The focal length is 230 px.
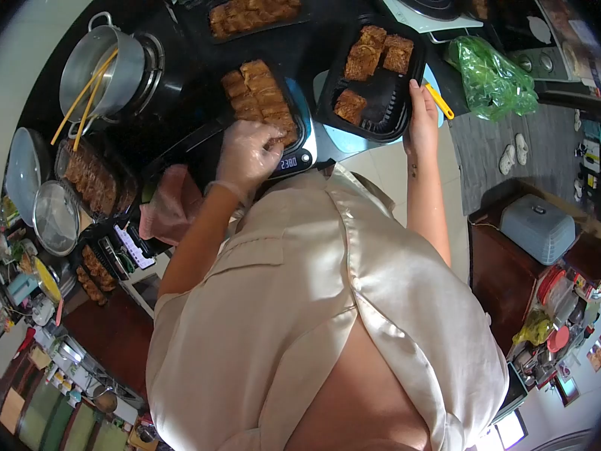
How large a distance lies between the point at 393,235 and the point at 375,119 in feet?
0.688

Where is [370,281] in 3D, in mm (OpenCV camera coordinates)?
(62, 49, 196)

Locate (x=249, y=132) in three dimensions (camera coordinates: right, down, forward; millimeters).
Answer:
(-77, -143, 328)

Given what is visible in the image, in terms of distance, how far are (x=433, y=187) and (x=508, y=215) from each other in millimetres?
1223

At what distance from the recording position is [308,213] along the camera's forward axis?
23.6cm

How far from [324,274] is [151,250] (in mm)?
547

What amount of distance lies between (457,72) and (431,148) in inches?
13.10

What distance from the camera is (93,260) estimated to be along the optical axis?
560 millimetres

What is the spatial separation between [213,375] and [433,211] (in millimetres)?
360

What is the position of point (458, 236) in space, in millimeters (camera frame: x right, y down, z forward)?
(1256, 77, 1523)

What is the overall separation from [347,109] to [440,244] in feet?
0.851

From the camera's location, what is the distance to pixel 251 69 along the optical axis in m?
0.350

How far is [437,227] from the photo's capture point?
0.328 metres

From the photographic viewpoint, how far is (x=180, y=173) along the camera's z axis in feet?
1.358

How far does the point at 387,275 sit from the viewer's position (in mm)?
194

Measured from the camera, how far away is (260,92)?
0.361m

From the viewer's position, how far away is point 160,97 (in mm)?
421

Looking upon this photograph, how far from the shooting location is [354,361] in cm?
15.5
